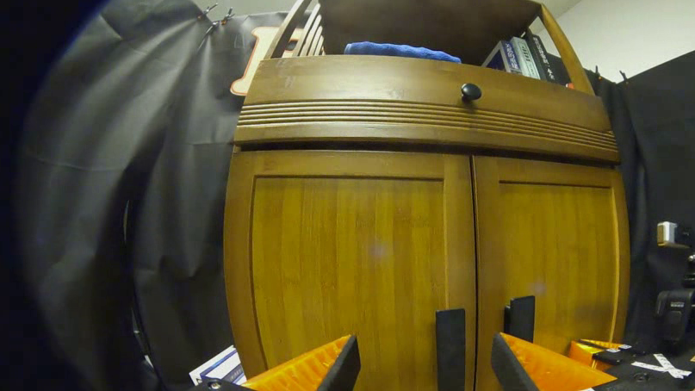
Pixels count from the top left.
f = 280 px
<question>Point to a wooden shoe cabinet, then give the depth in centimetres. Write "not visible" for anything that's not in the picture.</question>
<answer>(423, 121), 28.7cm</answer>
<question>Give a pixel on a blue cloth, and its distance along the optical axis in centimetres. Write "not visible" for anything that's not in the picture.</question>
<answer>(397, 52), 34.4cm</answer>
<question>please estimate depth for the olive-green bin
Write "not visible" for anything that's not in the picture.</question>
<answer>not visible</answer>
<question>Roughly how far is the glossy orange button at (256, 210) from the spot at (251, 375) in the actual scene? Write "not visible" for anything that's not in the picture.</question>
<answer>not visible</answer>
